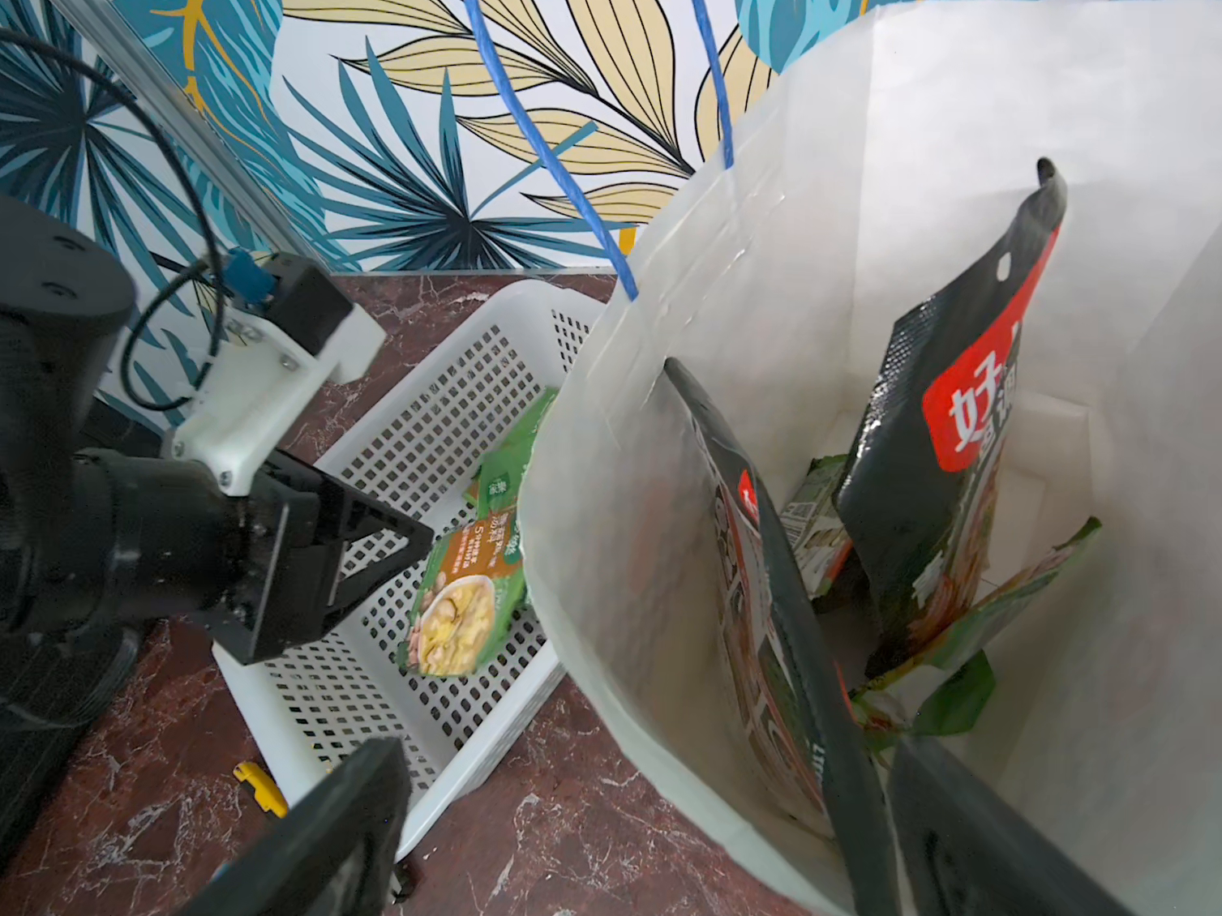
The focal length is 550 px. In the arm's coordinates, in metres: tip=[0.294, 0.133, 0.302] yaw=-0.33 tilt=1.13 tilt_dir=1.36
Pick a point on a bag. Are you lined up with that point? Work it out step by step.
Bag: pixel (1205, 734)
Spot straight below the gripper: (675, 789)
Error right in the picture ≈ 0.131 m
Error up in the picture ≈ 0.016 m
Picture right, in the arm's axes = (cos(yaw), sin(yaw)) = (cos(-0.33), sin(-0.33)) = (0.946, -0.324)
Picture up, in the arm's axes = (-sin(yaw), cos(yaw)) = (0.324, 0.946)
Move = error right * picture right + error up * picture up = 0.131 * (0.946, -0.324) + 0.016 * (0.324, 0.946) = (0.129, -0.027) m
New position = tip + move = (0.294, 0.133) + (0.129, -0.027) = (0.423, 0.106) m
Length of the move = sqrt(0.129^2 + (-0.027)^2) = 0.132 m
Lined up (within 0.02 m)? 0.132 >= 0.02, so no
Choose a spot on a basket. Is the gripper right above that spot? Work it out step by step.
Basket: pixel (329, 696)
Spot straight below the gripper: (675, 789)
Error right in the picture ≈ -0.279 m
Error up in the picture ≈ 0.084 m
Picture right, in the arm's axes = (cos(yaw), sin(yaw)) = (cos(-0.33), sin(-0.33)) = (0.946, -0.324)
Picture up, in the arm's axes = (-sin(yaw), cos(yaw)) = (0.324, 0.946)
Move = error right * picture right + error up * picture up = -0.279 * (0.946, -0.324) + 0.084 * (0.324, 0.946) = (-0.237, 0.170) m
New position = tip + move = (0.294, 0.133) + (-0.237, 0.170) = (0.057, 0.303) m
Length of the move = sqrt((-0.237)^2 + 0.170^2) = 0.292 m
Lined up (within 0.02 m)? 0.292 >= 0.02, so no
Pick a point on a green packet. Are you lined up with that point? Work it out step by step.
Green packet: pixel (470, 585)
Spot straight below the gripper: (675, 789)
Error right in the picture ≈ -0.196 m
Error up in the picture ≈ 0.158 m
Picture right, in the arm's axes = (cos(yaw), sin(yaw)) = (cos(-0.33), sin(-0.33)) = (0.946, -0.324)
Picture up, in the arm's axes = (-sin(yaw), cos(yaw)) = (0.324, 0.946)
Move = error right * picture right + error up * picture up = -0.196 * (0.946, -0.324) + 0.158 * (0.324, 0.946) = (-0.134, 0.213) m
New position = tip + move = (0.294, 0.133) + (-0.134, 0.213) = (0.160, 0.346) m
Length of the move = sqrt((-0.134)^2 + 0.213^2) = 0.252 m
Lined up (within 0.02 m)? 0.252 >= 0.02, so no
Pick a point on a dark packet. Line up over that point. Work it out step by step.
Dark packet: pixel (919, 484)
Spot straight below the gripper: (675, 789)
Error right in the picture ≈ 0.084 m
Error up in the picture ≈ 0.100 m
Picture right, in the arm's axes = (cos(yaw), sin(yaw)) = (cos(-0.33), sin(-0.33)) = (0.946, -0.324)
Picture up, in the arm's axes = (-sin(yaw), cos(yaw)) = (0.324, 0.946)
Move = error right * picture right + error up * picture up = 0.084 * (0.946, -0.324) + 0.100 * (0.324, 0.946) = (0.112, 0.067) m
New position = tip + move = (0.294, 0.133) + (0.112, 0.067) = (0.406, 0.200) m
Length of the move = sqrt(0.112^2 + 0.067^2) = 0.131 m
Lined up before moving (within 0.02 m)? 0.131 >= 0.02, so no
